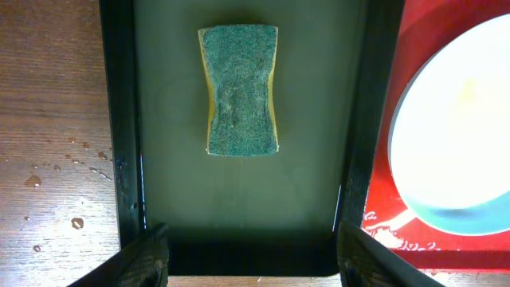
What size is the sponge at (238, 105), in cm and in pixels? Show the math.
True span ≈ 9.1 cm
Edges: (237, 25), (239, 155)
Span in pixels = √((239 - 237)² + (155 - 25)²) = 130 px
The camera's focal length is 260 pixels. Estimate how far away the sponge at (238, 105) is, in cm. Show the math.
Depth = focal length · true span / span in pixels = 260 · 9.1 / 130 = 18.2 cm
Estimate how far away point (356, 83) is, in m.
0.210
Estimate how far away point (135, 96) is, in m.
0.200
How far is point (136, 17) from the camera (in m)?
0.189
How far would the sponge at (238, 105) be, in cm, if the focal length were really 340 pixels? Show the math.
Depth = focal length · true span / span in pixels = 340 · 9.1 / 130 = 23.8 cm
